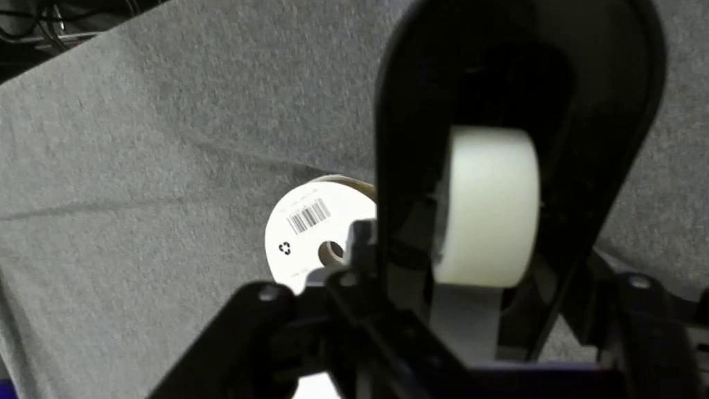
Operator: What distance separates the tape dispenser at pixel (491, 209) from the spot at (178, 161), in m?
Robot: About 0.326 metres.
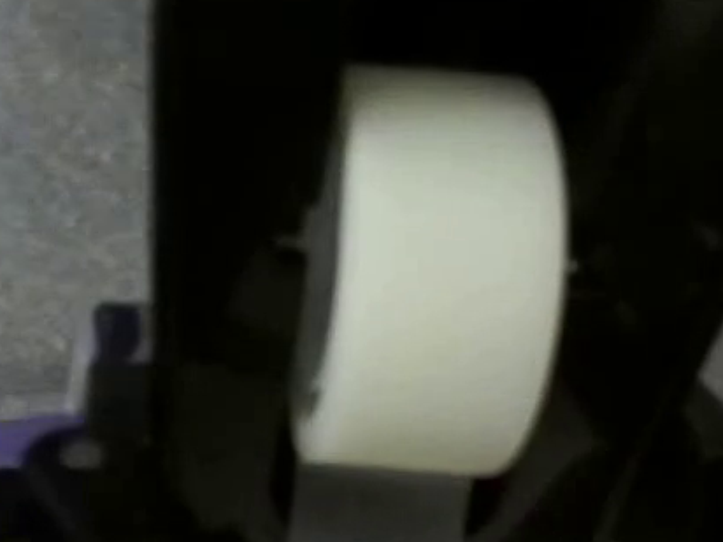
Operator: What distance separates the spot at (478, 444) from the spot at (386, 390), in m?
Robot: About 0.013 metres.
